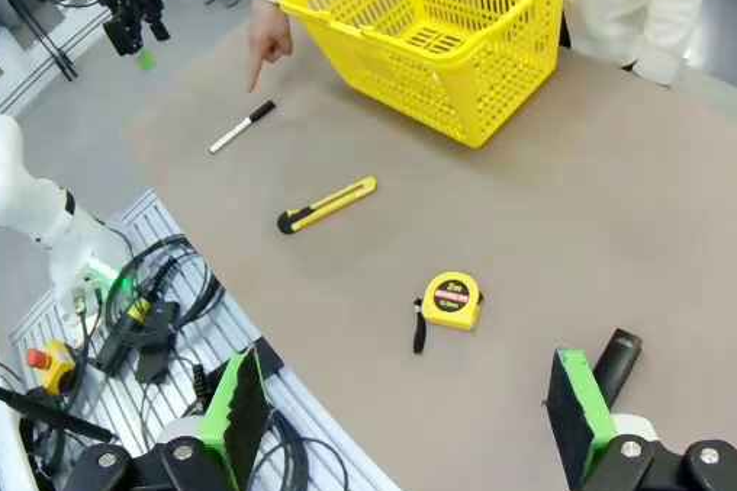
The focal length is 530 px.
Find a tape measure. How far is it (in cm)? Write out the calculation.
Location: (450, 302)
Edges: (418, 319), (479, 290)
Size in the image = sqrt((479 - 418)^2 + (319 - 290)^2) = 68 px
Real size: about 7.4 cm
Distance from the camera = focal length * real size / size in the image = 530 * 7.4 / 68 = 57.7 cm
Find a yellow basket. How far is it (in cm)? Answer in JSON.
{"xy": [437, 18], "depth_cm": 85.4}
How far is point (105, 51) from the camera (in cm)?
368.1
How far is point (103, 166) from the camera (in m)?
2.646
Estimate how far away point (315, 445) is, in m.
0.655
